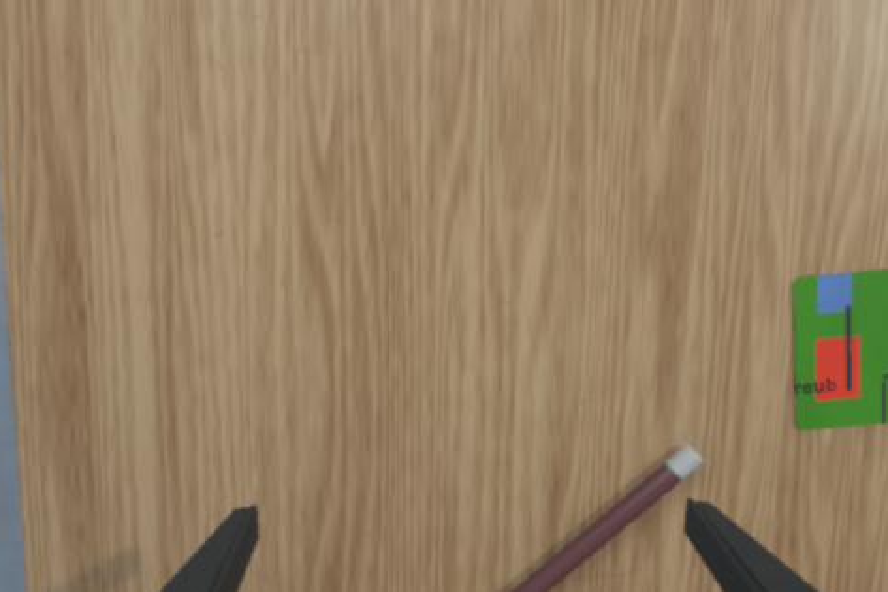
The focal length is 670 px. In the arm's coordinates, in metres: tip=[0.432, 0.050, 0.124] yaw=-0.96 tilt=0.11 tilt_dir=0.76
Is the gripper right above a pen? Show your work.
Pen: at (589, 542)
Where the gripper would land: (453, 361)
Offset right in the picture ≈ 0.046 m
Offset up in the picture ≈ -0.062 m
Picture right, in the arm's axes = (cos(yaw), sin(yaw)) = (cos(-0.96), sin(-0.96)) = (0.574, -0.819)
Picture up, in the arm's axes = (-sin(yaw), cos(yaw)) = (0.819, 0.574)
Move = offset right × picture right + offset up × picture up = 0.046 × (0.574, -0.819) + (-0.062) × (0.819, 0.574) = (-0.024, -0.073) m
Target = tip + move = (0.432, 0.050) + (-0.024, -0.073) = (0.408, -0.023) m
Length of the move = √((-0.024)² + (-0.073)²) = 0.077 m
Lined up (within 0.02 m)? 0.077 ≥ 0.02, so no
